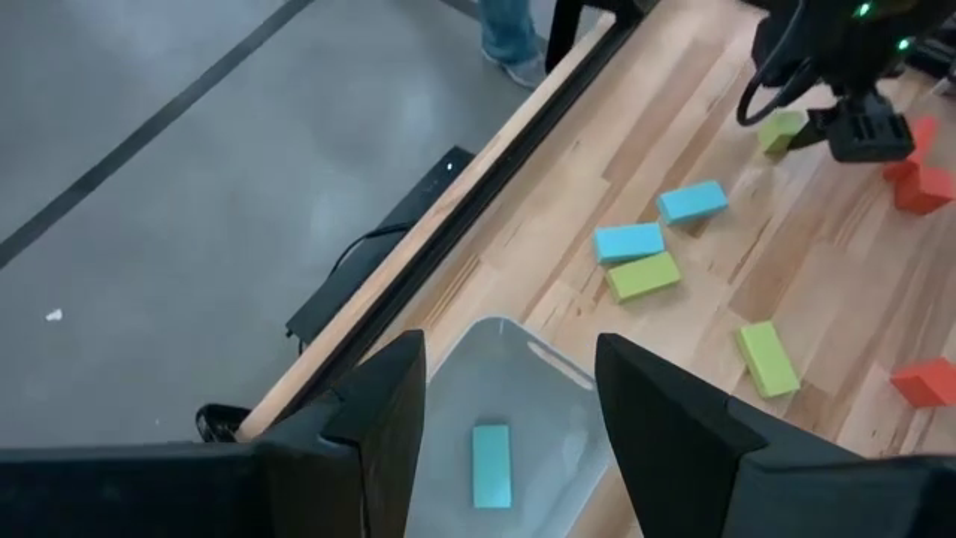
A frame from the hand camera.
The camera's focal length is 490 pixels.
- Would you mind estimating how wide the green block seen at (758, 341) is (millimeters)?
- Somewhere near 34 mm.
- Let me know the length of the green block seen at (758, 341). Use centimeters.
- Roughly 5.9 cm.
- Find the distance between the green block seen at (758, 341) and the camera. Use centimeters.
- Close to 41.9 cm.
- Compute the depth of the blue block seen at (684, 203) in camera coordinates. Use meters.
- It's 0.466 m away.
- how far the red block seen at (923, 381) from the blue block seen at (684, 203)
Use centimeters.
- 23.8 cm
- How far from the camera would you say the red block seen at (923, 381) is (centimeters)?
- The camera is 38.8 cm from the red block seen at (923, 381).
